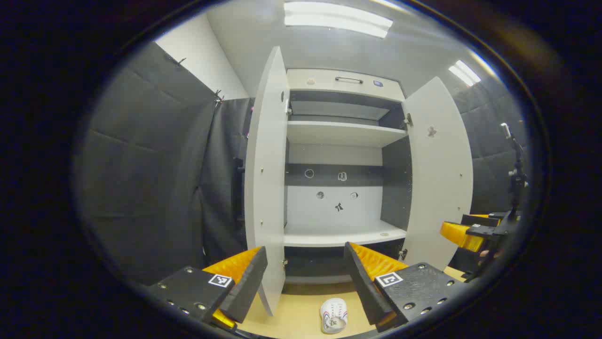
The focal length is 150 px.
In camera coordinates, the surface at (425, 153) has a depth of 15.4 inches.
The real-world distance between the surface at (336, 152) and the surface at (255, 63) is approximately 86.4 inches.
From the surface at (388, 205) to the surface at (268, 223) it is 24.2 inches.
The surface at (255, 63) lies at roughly 65.5 inches from the camera.
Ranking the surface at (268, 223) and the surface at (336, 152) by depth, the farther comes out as the surface at (336, 152).
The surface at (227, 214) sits 25.7 inches from the camera.
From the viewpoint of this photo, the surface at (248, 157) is 8.3 inches away.
